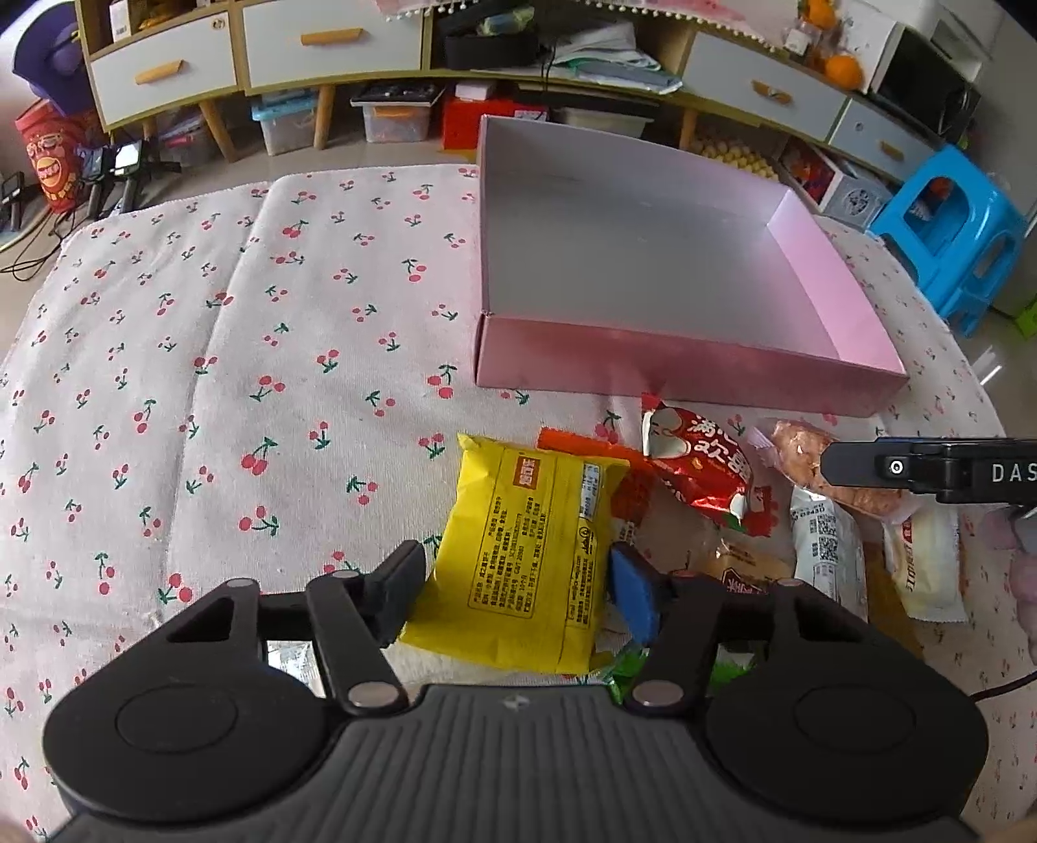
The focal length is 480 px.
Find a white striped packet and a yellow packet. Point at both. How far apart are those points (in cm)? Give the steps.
White striped packet: at (827, 552), depth ≈ 15.8 cm
Yellow packet: at (532, 552), depth ≈ 13.7 cm
Offset across the image ≈ 11.9 cm
Depth offset = 15.8 - 13.7 = 2.1 cm
Distance = sqrt(offset across the image^2 + depth offset^2) = sqrt(11.9^2 + 2.1^2) = 12.1 cm
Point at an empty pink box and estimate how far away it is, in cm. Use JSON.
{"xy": [681, 364], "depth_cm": 19.8}
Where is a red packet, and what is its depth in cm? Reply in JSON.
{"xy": [704, 474], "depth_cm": 17.3}
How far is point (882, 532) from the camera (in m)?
0.196
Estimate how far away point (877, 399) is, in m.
0.227
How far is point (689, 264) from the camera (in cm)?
28.4
